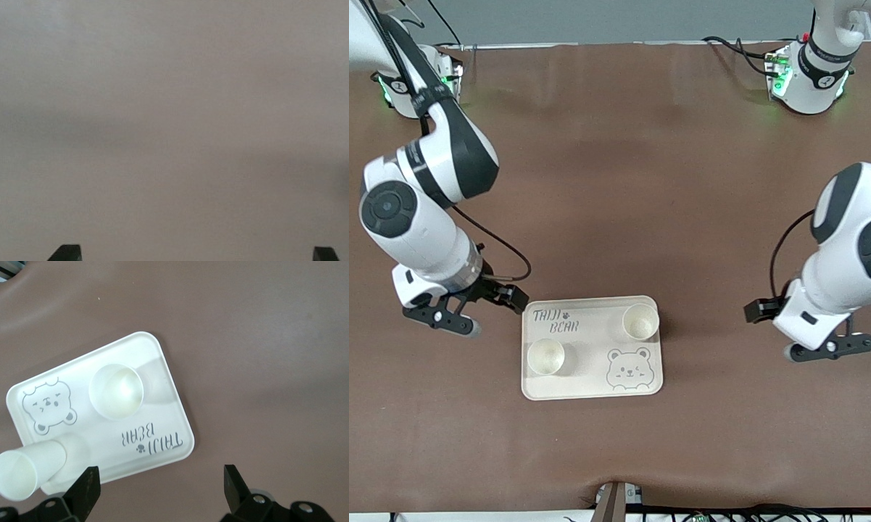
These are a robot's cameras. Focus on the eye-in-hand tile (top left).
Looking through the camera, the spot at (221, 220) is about 39.1 centimeters away.
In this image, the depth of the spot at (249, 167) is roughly 37.7 centimeters.
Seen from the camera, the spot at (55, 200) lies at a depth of 40.7 centimeters.
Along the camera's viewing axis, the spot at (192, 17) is 35.5 centimeters out.
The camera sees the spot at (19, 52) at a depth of 38.0 centimeters.
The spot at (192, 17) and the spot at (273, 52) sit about 8.1 centimeters from each other.
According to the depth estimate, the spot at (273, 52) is 35.2 centimeters from the camera.
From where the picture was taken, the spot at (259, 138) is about 37.0 centimeters away.
